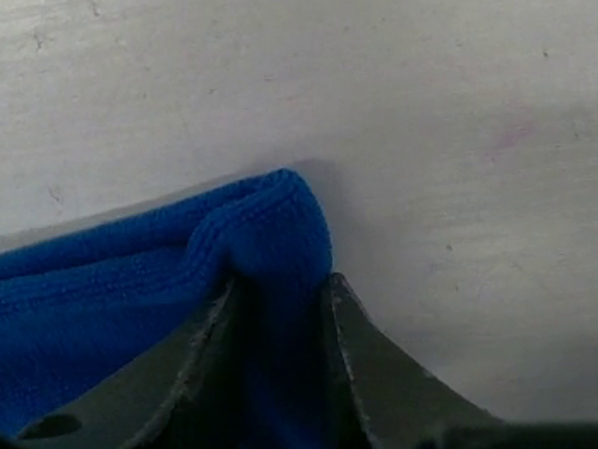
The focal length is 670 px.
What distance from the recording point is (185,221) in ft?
0.496

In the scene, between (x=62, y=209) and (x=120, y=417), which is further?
(x=62, y=209)

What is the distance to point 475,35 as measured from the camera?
136 millimetres

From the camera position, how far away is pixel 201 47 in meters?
0.141

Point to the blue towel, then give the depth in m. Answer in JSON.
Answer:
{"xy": [21, 329], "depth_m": 0.160}

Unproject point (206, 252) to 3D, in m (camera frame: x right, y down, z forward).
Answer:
(-0.020, 0.006, 0.150)

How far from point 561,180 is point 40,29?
0.118m

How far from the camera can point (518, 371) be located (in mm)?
160

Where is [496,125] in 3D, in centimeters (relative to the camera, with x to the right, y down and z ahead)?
(4.3, -2.1, 14.2)

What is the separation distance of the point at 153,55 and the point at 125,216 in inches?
1.47

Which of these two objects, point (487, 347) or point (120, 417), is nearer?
point (120, 417)

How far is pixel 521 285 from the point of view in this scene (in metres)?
0.153

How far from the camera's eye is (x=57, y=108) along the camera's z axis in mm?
148

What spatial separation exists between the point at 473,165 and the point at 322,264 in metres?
0.040

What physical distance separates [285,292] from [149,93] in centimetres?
5.3

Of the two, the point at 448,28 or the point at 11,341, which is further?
the point at 11,341

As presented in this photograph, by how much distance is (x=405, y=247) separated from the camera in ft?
0.500

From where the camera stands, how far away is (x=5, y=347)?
6.38 inches
